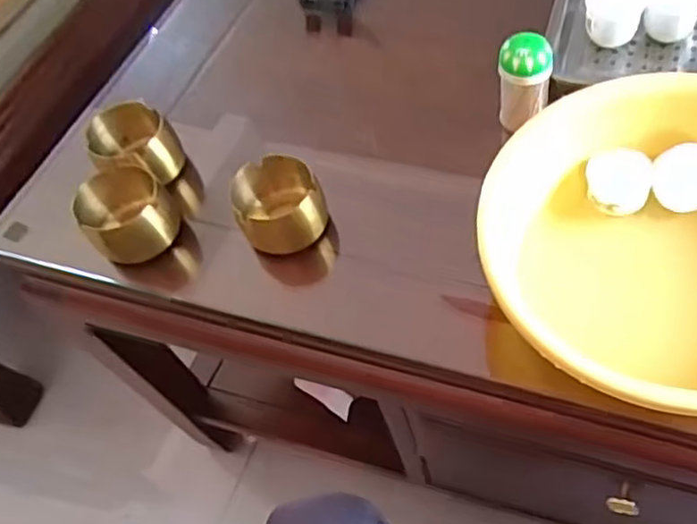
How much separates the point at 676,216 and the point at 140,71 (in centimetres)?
59.3

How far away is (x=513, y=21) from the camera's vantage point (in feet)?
2.675

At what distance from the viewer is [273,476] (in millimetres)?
1080

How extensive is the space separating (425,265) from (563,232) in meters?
0.327

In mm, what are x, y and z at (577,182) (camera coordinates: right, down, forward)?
(194, -66, 548)

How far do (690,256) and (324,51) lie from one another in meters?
0.492

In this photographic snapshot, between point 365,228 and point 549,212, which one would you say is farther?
point 365,228

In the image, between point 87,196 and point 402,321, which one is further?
point 402,321

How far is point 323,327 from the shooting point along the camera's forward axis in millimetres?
854

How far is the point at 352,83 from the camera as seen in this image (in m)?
0.837

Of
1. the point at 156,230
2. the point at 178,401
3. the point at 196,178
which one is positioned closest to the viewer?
the point at 156,230

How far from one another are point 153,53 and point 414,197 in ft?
1.085

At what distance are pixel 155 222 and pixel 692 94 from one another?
0.465 meters

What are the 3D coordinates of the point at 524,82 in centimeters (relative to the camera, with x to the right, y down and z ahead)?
(15.9, -15.8, 59.6)

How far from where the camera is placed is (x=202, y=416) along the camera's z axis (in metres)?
0.962

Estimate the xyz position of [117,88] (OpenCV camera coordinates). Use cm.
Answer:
(-24.1, -18.1, 80.3)

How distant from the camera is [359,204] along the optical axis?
85.7 cm

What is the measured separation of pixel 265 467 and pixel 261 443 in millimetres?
39

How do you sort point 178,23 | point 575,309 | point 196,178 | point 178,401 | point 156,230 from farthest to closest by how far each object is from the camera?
point 178,401 → point 178,23 → point 196,178 → point 156,230 → point 575,309

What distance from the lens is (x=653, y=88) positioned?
52.4cm

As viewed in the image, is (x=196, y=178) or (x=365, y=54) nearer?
(x=196, y=178)

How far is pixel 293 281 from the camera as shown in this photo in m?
0.649

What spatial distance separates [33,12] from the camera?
1.075 m
